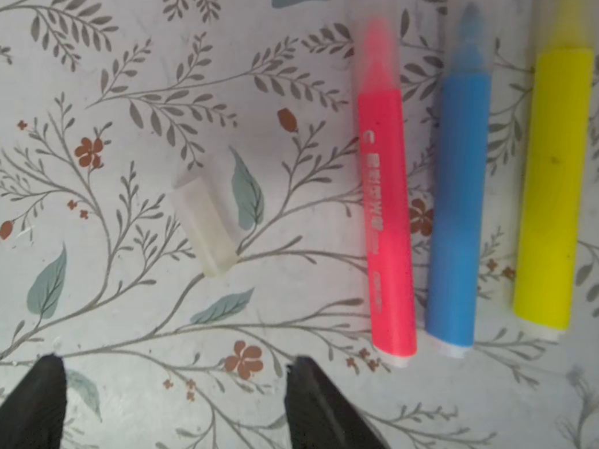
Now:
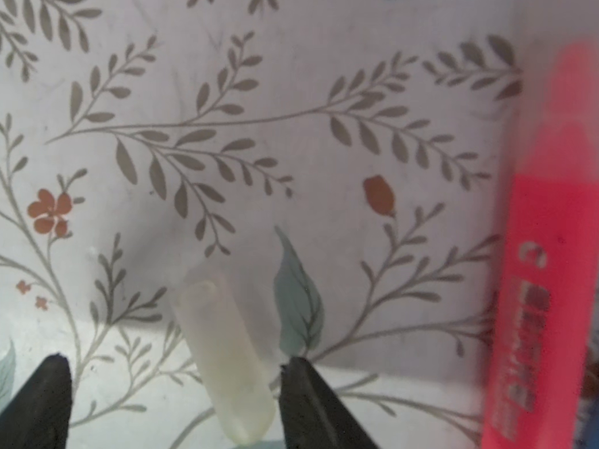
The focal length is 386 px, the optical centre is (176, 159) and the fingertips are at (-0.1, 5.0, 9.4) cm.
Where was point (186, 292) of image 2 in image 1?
[177, 194]
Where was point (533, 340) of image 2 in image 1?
[377, 189]
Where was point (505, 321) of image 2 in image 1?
[364, 182]
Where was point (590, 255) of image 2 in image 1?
[396, 131]
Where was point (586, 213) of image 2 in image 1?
[390, 107]
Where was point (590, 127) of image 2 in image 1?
[385, 61]
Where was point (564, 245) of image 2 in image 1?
[381, 126]
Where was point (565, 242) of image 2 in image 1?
[381, 124]
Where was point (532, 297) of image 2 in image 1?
[372, 162]
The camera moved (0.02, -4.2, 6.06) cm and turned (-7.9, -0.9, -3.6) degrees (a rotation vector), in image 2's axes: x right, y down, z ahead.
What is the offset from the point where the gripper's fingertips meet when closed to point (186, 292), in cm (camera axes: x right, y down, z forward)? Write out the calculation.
Match in image 1: (177, 194)
Lens distortion: small
Without the rotation = (177, 194) rotated by (7.9, 0.9, 3.6) degrees = (183, 141)
Shift in y = 141 - 292 = -151 px
Pixels from centre = 141 - 159 = -18 px
Depth = (focal length · move down - pixels from centre · move ahead) / shift = (386 · (-4.2) - (-18) · 6.06) / (-151) = (-1621.2 - (-109.08)) / (-151) = -1512.12 / (-151) = 10.0 cm
Right of the camera ≈ 0.3 cm
Down from the camera ≈ 3.2 cm
Offset = (right, down, depth) - fingertips = (0.3, 3.2, 10.0) - (-0.1, 5.0, 9.4) = (0.4, -1.8, 0.6) cm
Between the fingers? maybe
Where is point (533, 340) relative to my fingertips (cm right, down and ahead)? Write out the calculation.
Match in image 1: (377, 189)
Lens distortion: small
Without the rotation = (377, 189) rotated by (7.9, 0.9, 3.6) degrees = (383, 149)
Shift in y = 149 - 340 = -191 px
Pixels from centre = 149 - 159 = -10 px
Depth = (focal length · move down - pixels from centre · move ahead) / shift = (386 · (-4.2) - (-10) · 6.06) / (-191) = (-1621.2 - (-60.6)) / (-191) = -1560.6 / (-191) = 8.2 cm
Right of the camera ≈ 7.6 cm
Down from the camera ≈ 3.6 cm
Offset = (right, down, depth) - fingertips = (7.6, 3.6, 8.2) - (-0.1, 5.0, 9.4) = (7.7, -1.4, -1.2) cm
Between the fingers? no
